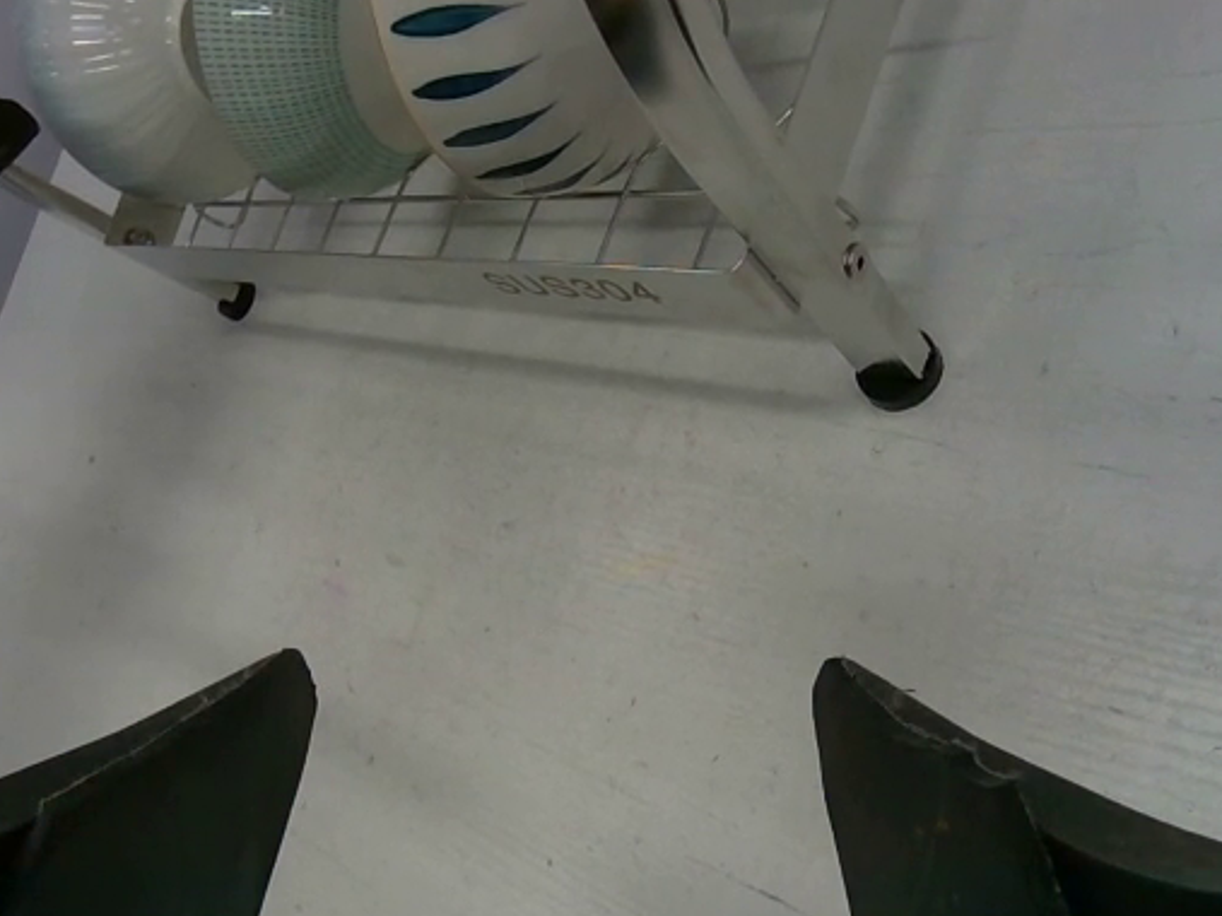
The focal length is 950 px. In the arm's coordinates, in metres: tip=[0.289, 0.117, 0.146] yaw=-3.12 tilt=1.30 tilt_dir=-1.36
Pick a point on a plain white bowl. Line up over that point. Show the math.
Plain white bowl: pixel (109, 61)
Where the gripper would land: (865, 780)
Gap right in the image ≈ -0.221 m
Gap up in the image ≈ 0.273 m
Image right, in the arm's axes = (cos(yaw), sin(yaw)) = (cos(-3.12), sin(-3.12)) = (-1.000, -0.022)
Image up, in the arm's axes = (-sin(yaw), cos(yaw)) = (0.022, -1.000)
Move = gap right × image right + gap up × image up = -0.221 × (-1.000, -0.022) + 0.273 × (0.022, -1.000) = (0.227, -0.268) m
Target = tip + move = (0.289, 0.117) + (0.227, -0.268) = (0.516, -0.151) m
Length of the move = √(0.227² + (-0.268)²) = 0.351 m
Lined up before the move (within 0.02 m)? 0.351 ≥ 0.02, so no
